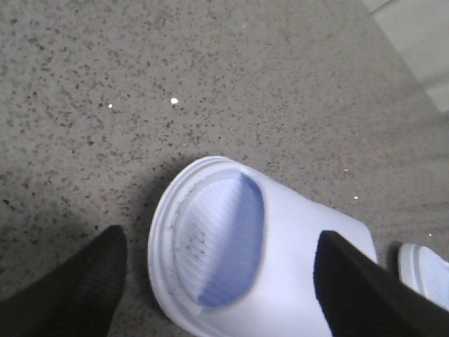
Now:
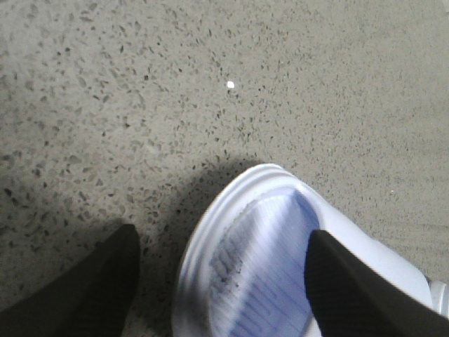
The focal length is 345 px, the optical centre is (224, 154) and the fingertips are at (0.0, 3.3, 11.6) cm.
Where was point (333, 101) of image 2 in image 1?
[271, 102]
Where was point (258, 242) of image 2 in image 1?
[217, 218]
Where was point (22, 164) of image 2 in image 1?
[13, 180]
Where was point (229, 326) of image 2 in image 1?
[202, 284]
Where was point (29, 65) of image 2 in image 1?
[7, 109]
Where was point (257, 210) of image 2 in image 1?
[209, 191]
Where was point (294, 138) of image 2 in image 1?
[240, 136]
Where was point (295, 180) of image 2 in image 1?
[238, 165]
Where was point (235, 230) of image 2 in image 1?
[191, 207]
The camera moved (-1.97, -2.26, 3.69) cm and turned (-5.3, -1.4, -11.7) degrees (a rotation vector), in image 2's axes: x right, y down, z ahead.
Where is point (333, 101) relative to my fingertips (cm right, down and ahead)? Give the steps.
Match in image 1: (271, 102)
Lens distortion: small
Without the rotation = (271, 102) rotated by (5.3, 1.4, 11.7) degrees = (294, 81)
Disparity in x = 294 − 333 = -39 px
Pixels from centre = 294 − 224 = 70 px
Depth = (focal length × move right − pixels from centre × move ahead) / disparity = (345 × (-1.97) − 70 × 3.69) / (-39) = (-679.65 − 258.3) / (-39) = -937.95 / (-39) = 24.1 cm
Right of the camera = (x − centre x) × depth / focal length = (333 − 224) × 24.1 / 345 = 7.6 cm
Down from the camera = (y − centre y) × depth / focal length = (101 − 154) × 24.1 / 345 = -3.7 cm
Offset = (right, down, depth) − fingertips = (7.6, -3.7, 24.1) − (0.0, 3.3, 11.6) = (7.6, -7.0, 12.5) cm
Would the fingertips close on that exact spot? no
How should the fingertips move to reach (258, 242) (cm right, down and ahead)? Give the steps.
Match in image 1: (217, 218)
Lens distortion: small
Without the rotation = (217, 218) rotated by (5.3, 1.4, 11.7) degrees = (216, 184)
Disparity in y = 184 − 242 = -58 px
Pixels from centre = 184 − 154 = 30 px
Depth = (focal length × move down − pixels from centre × move ahead) / disparity = (345 × (-2.26) − 30 × 3.69) / (-58) = (-779.7 − 110.7) / (-58) = -890.4 / (-58) = 15.4 cm
Right of the camera = (x − centre x) × depth / focal length = (258 − 224) × 15.4 / 345 = 1.5 cm
Down from the camera = (y − centre y) × depth / focal length = (242 − 154) × 15.4 / 345 = 3.9 cm
Offset = (right, down, depth) − fingertips = (1.5, 3.9, 15.4) − (0.0, 3.3, 11.6) = (1.5, 0.6, 3.8) cm
Would the fingertips close on that exact spot? no
